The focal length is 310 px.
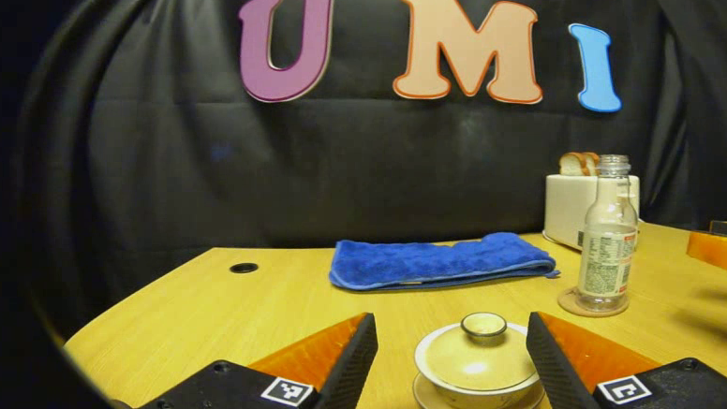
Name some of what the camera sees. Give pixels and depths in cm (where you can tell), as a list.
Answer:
- wooden counter (675,314): 17.4 cm
- teacup (478,372): 13.3 cm
- water bottle (607,235)
- folded blue towel (438,261): 42.8 cm
- round coaster (591,306): 25.5 cm
- white toaster (569,208): 49.6 cm

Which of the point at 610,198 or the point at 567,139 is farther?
the point at 567,139

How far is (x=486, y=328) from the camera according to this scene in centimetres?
14.9

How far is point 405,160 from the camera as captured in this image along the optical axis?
0.619 metres

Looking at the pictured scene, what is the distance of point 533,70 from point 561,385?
2.361 feet

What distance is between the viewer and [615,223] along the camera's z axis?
0.231 m

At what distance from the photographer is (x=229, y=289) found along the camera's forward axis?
1.387 feet

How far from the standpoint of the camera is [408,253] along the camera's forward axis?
51.0cm

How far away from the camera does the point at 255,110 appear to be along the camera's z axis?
615 millimetres

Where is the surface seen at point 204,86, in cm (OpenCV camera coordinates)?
(-39.2, -28.9, 57.9)

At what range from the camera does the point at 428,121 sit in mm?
598

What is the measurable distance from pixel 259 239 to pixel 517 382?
2.084 ft

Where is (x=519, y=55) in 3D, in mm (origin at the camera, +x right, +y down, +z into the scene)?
(338, -397, 544)

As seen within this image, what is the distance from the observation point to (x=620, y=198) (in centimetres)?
23.4

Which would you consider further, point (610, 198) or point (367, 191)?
point (367, 191)

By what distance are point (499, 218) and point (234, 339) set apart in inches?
23.57

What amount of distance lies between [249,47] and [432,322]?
69.9 cm
